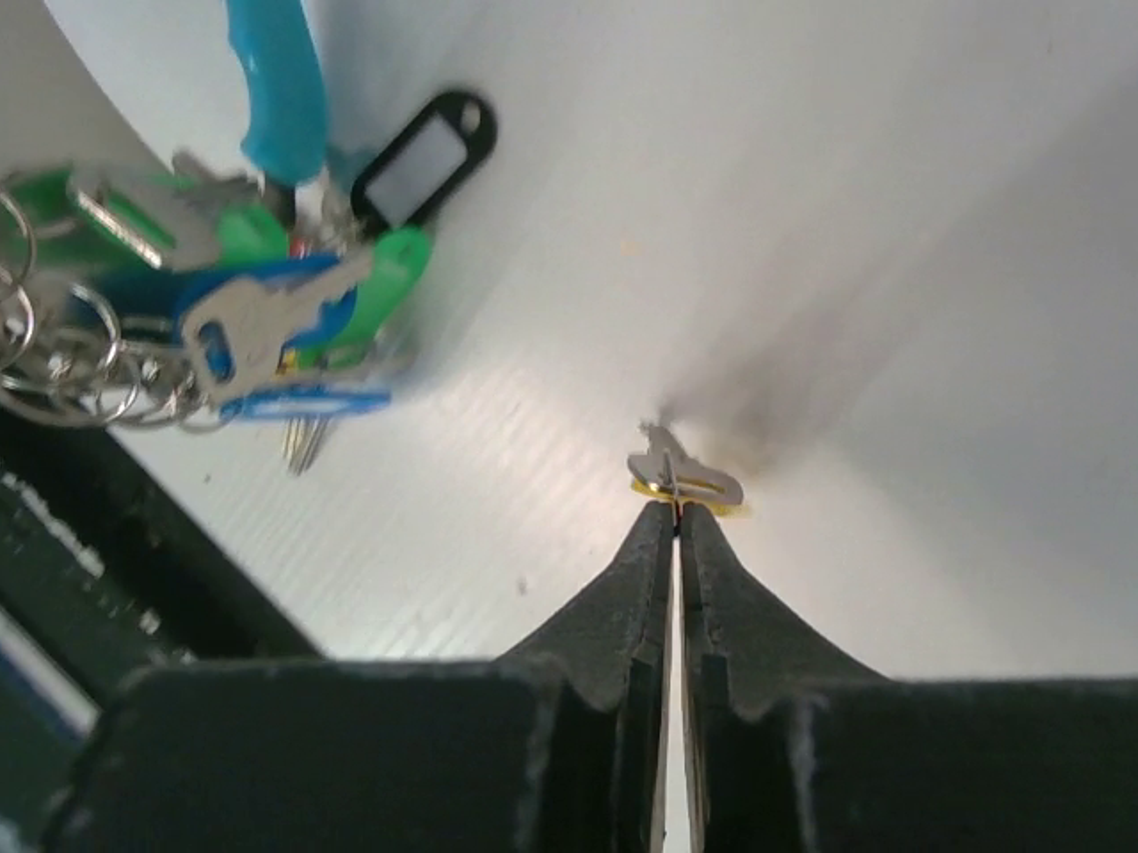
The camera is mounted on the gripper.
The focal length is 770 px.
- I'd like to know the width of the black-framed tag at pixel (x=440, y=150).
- Best guess: 2.1 cm.
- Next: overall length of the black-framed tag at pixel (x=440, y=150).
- Around 4.8 cm long.
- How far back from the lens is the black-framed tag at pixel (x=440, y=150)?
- 20.3 cm.
